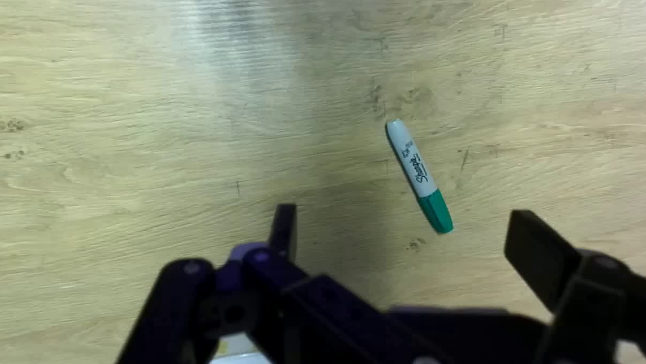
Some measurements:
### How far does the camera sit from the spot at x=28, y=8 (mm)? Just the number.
321

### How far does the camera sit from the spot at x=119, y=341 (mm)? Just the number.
405

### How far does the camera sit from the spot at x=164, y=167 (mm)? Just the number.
370

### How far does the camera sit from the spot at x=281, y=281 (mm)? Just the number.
106

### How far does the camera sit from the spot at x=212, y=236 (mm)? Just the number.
395

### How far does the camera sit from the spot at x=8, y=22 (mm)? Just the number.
321

